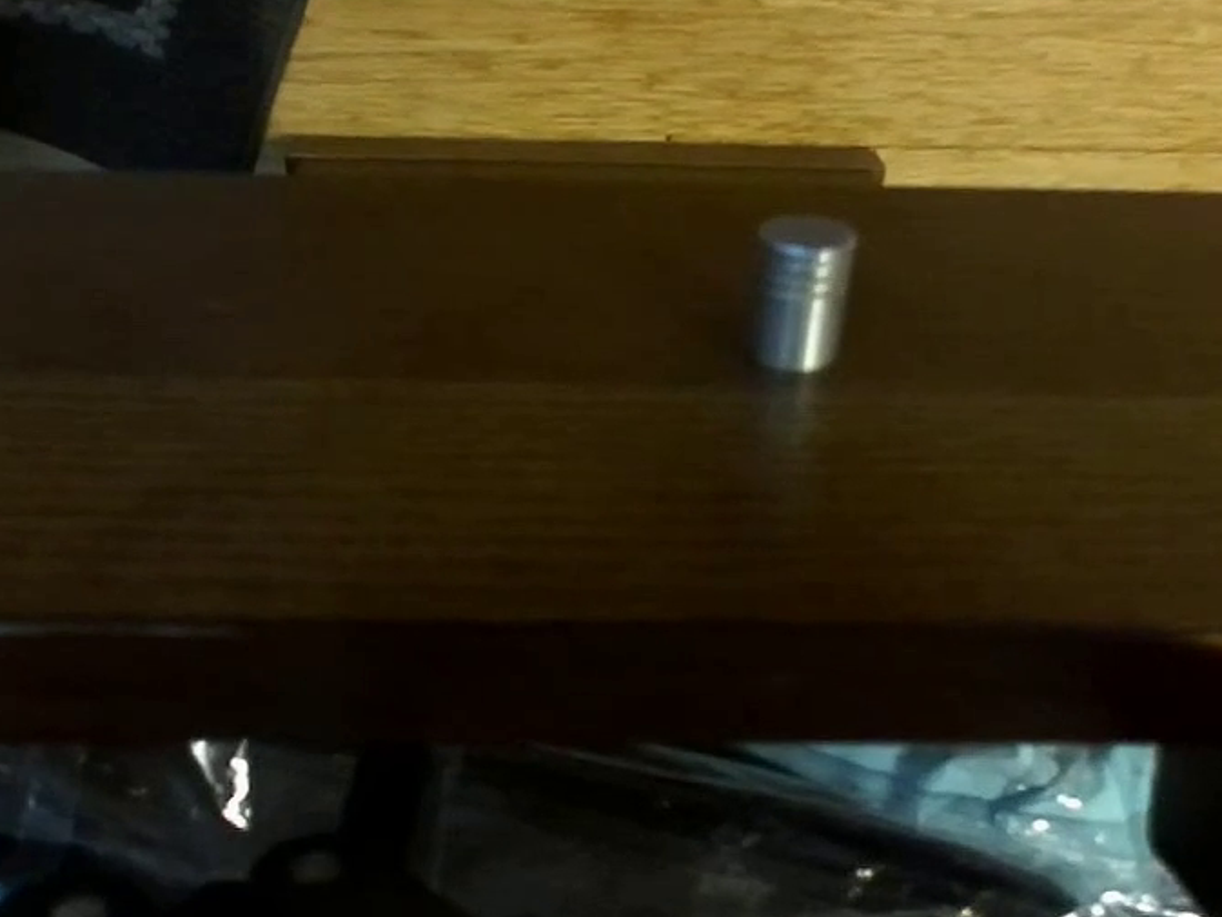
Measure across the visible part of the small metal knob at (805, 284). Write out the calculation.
Physical size ≈ 2.0 cm
Edge pixels: (799, 373), (810, 216)
Size in pixels = √((810 - 799)² + (373 - 216)²) = 157 px
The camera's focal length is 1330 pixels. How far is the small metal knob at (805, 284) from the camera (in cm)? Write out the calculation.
Distance from the camera = focal length · physical size / size in pixels = 1330 · 2.0 / 157 = 16.9 cm
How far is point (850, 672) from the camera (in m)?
0.133
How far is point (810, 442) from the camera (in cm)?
15.5
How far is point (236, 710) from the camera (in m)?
0.134
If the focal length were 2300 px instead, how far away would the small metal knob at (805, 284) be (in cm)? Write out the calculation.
Distance from the camera = focal length · physical size / size in pixels = 2300 · 2.0 / 157 = 29.3 cm
